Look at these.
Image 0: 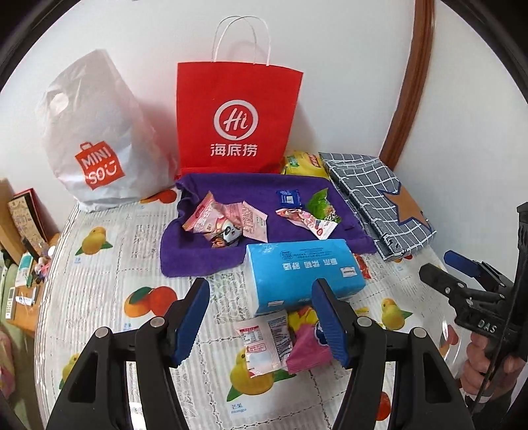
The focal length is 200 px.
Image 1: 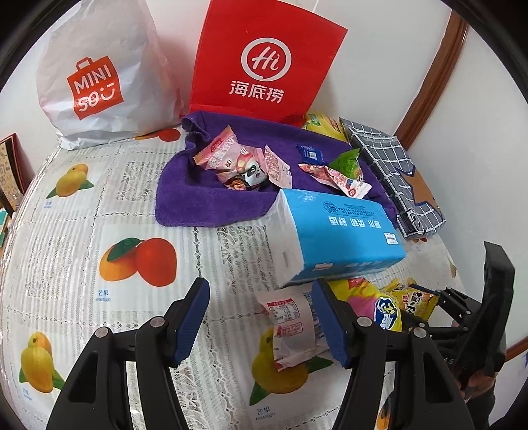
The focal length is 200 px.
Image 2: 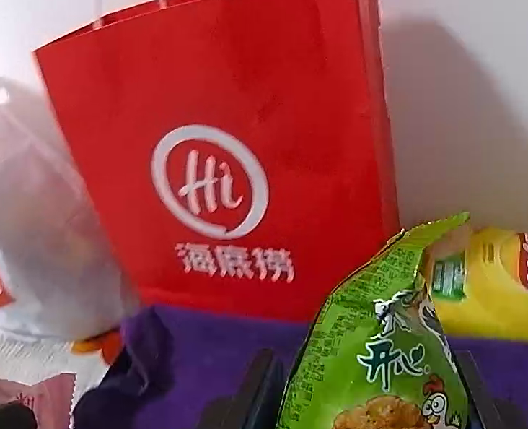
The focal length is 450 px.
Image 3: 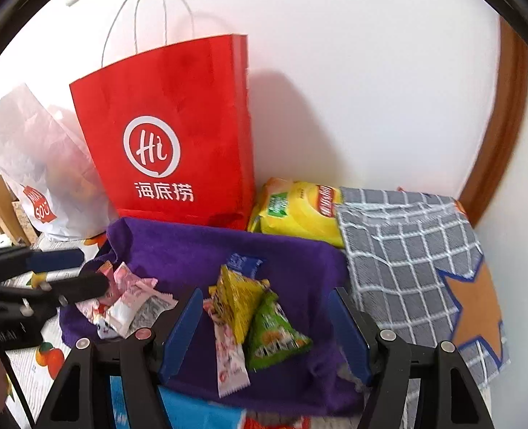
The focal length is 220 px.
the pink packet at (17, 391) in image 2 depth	0.171 m
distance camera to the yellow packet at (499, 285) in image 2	0.297 m
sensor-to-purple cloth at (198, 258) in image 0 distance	0.269 m
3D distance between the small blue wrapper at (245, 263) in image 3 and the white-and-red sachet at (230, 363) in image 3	0.133 m
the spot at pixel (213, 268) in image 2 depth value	0.337 m
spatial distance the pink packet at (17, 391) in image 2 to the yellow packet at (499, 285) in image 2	0.322 m
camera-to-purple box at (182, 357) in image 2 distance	0.368 m
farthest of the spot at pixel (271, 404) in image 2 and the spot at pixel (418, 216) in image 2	the spot at pixel (418, 216) in image 2
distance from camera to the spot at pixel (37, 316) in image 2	0.386 m
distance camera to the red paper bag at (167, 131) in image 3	0.218 m
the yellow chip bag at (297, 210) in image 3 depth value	0.314 m
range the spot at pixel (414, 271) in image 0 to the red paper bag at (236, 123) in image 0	0.487 m
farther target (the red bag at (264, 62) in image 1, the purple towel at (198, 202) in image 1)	the red bag
